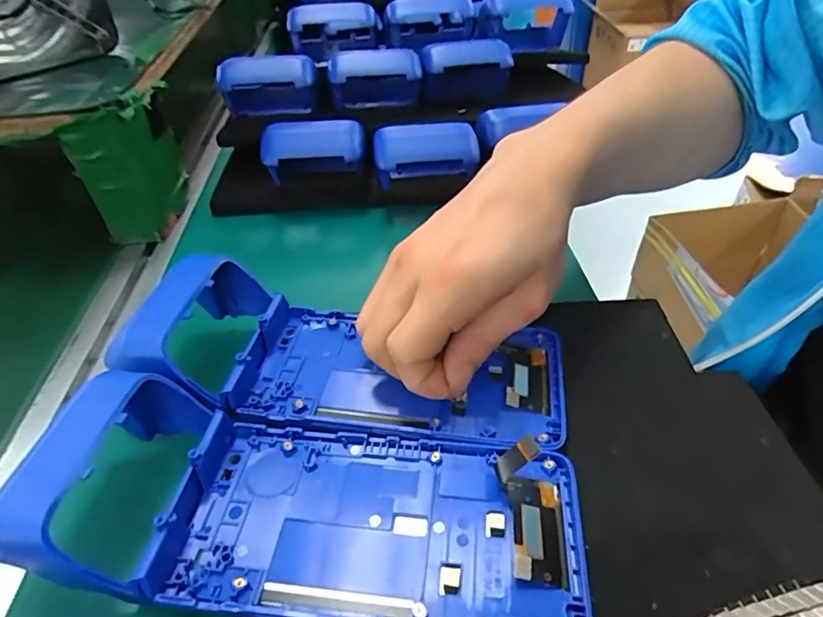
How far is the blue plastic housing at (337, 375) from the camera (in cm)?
27.4
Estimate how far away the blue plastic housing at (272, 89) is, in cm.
44.6
